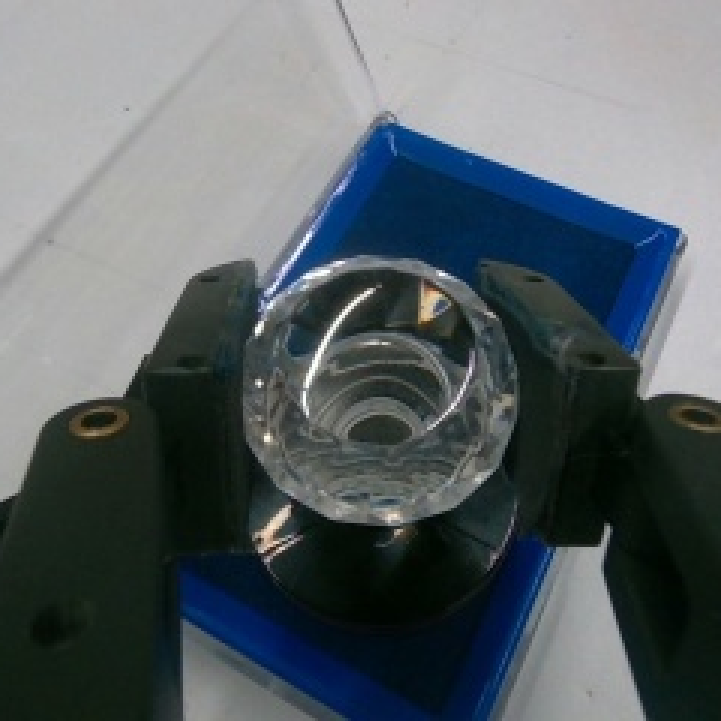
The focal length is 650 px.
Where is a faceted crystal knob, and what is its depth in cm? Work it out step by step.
Position in the image: (380, 365)
Edges: (380, 259), (380, 524)
Size in the image = 524 − 259 = 265 px
Physical size ≈ 4.0 cm
Depth = focal length × physical size ÷ size in the image = 650 × 4.0 ÷ 265 = 9.8 cm
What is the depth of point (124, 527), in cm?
6.1
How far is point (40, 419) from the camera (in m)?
0.161
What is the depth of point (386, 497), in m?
0.090
